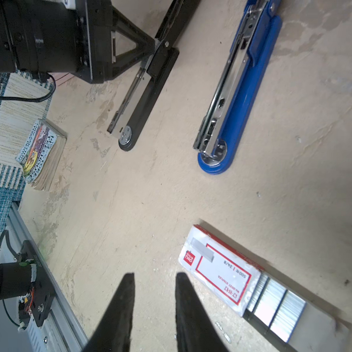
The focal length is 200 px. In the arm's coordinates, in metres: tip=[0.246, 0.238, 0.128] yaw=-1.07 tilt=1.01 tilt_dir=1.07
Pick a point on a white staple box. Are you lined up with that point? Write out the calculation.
White staple box: pixel (217, 274)
Going straight down, the gripper lands at: (231, 267)
Offset right in the picture ≈ -0.014 m
Offset up in the picture ≈ -0.006 m
Picture right, in the arm's axes = (cos(yaw), sin(yaw)) = (cos(-1.07), sin(-1.07)) = (0.480, -0.877)
Picture up, in the arm's axes = (-sin(yaw), cos(yaw)) = (0.877, 0.480)
Move = offset right * picture right + offset up * picture up = -0.014 * (0.480, -0.877) + (-0.006) * (0.877, 0.480) = (-0.012, 0.009) m
Target = tip + move = (0.246, 0.238) + (-0.012, 0.009) = (0.234, 0.247) m
Distance to move = sqrt((-0.012)^2 + 0.009^2) = 0.015 m
Lined up (within 0.02 m)? 0.015 < 0.02, so yes
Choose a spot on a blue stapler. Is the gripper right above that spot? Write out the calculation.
Blue stapler: pixel (239, 91)
Going straight down, the gripper lands at: (231, 267)
Offset right in the picture ≈ 0.028 m
Offset up in the picture ≈ 0.152 m
Picture right, in the arm's axes = (cos(yaw), sin(yaw)) = (cos(-1.07), sin(-1.07)) = (0.480, -0.877)
Picture up, in the arm's axes = (-sin(yaw), cos(yaw)) = (0.877, 0.480)
Move = offset right * picture right + offset up * picture up = 0.028 * (0.480, -0.877) + 0.152 * (0.877, 0.480) = (0.147, 0.048) m
Target = tip + move = (0.246, 0.238) + (0.147, 0.048) = (0.393, 0.286) m
Distance to move = sqrt(0.147^2 + 0.048^2) = 0.155 m
Lined up (within 0.02 m)? 0.155 >= 0.02, so no
